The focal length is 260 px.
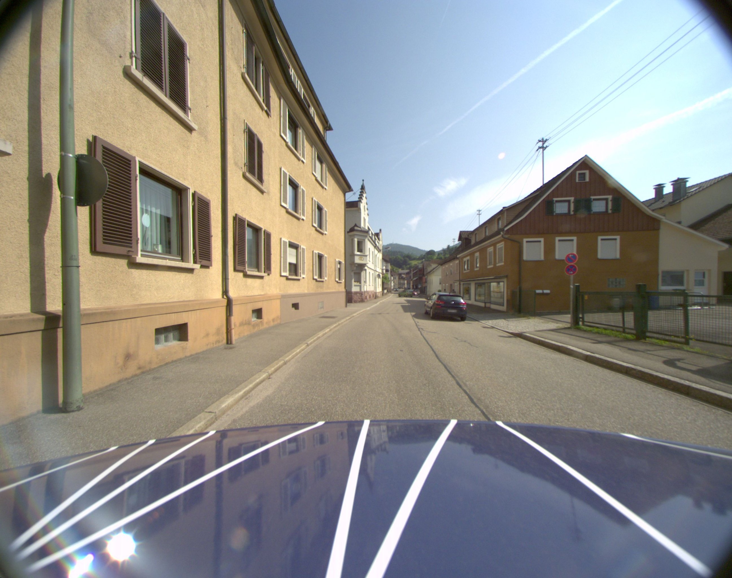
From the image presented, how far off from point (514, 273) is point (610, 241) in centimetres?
588

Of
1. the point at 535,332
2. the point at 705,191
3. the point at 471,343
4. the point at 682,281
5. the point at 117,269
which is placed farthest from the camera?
the point at 705,191

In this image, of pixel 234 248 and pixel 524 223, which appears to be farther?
pixel 524 223

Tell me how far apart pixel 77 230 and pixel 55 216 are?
1.79ft

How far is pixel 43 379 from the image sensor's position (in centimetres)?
285

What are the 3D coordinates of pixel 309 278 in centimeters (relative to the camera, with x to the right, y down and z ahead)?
(-304, -68, 1335)

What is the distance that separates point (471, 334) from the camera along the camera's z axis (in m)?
9.83

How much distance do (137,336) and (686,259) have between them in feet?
84.4

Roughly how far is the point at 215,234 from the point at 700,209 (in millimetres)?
38826

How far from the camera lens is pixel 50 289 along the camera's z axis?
9.02 feet

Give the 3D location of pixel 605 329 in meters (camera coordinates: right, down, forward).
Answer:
(8.99, 1.43, 9.70)

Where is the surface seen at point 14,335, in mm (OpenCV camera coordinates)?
(-3599, 443, 2622)

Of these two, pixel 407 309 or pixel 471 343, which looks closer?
pixel 471 343

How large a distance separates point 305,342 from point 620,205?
20075 mm

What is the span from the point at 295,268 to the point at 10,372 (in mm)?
9678

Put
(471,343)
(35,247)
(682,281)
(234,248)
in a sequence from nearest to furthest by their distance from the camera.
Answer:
(35,247) → (234,248) → (471,343) → (682,281)

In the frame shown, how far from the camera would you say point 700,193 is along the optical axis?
23475 mm

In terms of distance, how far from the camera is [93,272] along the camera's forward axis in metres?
3.44

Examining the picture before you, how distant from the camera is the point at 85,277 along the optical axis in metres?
3.35

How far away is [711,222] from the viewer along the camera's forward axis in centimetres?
2150

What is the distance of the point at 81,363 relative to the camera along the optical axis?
127 inches

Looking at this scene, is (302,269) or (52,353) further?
(302,269)

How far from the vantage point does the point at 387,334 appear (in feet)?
31.3
